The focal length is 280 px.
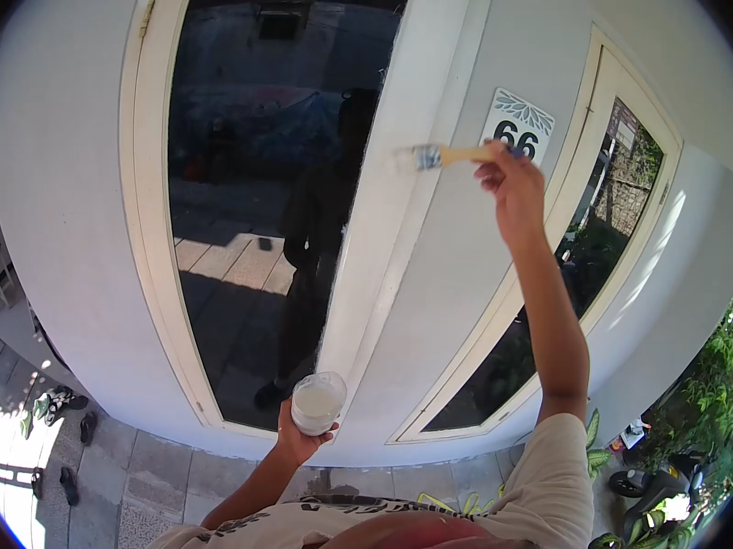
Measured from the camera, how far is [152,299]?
21.21 inches

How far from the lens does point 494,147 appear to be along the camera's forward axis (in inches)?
11.51

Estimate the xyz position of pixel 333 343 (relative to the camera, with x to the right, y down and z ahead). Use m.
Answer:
(-0.076, 0.158, 0.634)

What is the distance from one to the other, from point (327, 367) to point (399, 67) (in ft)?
2.152

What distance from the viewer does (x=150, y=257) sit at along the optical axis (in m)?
0.471

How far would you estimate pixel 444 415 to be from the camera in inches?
73.14

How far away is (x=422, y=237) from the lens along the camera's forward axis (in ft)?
1.710

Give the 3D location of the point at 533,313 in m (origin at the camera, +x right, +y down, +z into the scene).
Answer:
(0.230, 0.054, 0.335)

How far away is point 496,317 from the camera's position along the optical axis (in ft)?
2.254

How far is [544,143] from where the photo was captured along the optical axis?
1.373 ft

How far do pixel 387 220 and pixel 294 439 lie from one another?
0.420 meters

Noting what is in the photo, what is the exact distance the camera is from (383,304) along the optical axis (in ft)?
2.024

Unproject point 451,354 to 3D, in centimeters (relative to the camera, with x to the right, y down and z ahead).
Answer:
(24.0, 22.5, 74.9)

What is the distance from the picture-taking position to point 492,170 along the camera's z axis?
1.079 ft
